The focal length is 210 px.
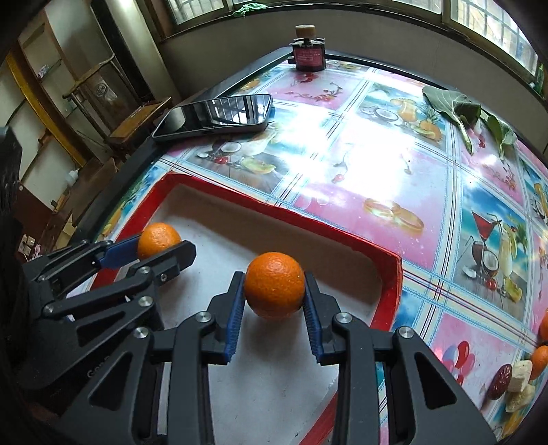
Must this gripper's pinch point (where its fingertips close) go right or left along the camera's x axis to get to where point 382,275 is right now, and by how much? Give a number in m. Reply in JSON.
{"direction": "right", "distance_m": 0.067}

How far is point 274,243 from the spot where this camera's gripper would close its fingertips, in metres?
0.03

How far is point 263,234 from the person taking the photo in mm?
153

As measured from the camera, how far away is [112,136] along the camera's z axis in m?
0.99

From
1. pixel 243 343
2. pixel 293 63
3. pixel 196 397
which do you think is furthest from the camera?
pixel 293 63

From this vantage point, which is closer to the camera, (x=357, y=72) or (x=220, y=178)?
(x=220, y=178)

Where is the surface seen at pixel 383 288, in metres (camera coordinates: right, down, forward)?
(0.069, 0.039, 0.113)

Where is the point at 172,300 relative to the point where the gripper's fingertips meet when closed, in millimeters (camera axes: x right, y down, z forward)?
(-79, 21, 15)

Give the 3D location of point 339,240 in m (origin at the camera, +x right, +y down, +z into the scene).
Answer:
(0.040, 0.008, 0.119)

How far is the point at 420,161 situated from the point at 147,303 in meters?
0.24

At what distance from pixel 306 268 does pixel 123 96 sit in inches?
65.12

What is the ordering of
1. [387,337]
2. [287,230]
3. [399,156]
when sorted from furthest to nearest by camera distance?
1. [399,156]
2. [287,230]
3. [387,337]

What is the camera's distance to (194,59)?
1.10 metres

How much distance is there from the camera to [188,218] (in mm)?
178

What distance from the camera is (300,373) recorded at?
0.11 meters

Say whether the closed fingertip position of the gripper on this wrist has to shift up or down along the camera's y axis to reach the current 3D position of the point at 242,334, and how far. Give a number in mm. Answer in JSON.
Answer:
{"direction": "down", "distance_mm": 35}

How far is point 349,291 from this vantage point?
4.93 inches

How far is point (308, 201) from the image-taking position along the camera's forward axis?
0.551ft

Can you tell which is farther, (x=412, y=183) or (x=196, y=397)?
(x=412, y=183)

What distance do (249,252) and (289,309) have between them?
62 millimetres

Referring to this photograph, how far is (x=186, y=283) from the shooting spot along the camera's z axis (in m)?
0.15

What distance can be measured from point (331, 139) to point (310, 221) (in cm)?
12.0

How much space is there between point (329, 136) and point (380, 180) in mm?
74

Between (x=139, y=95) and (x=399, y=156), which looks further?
(x=139, y=95)

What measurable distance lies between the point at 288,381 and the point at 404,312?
0.09m

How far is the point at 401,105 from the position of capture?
0.704 ft

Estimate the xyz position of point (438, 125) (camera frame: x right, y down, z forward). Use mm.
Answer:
(221, -133, 189)
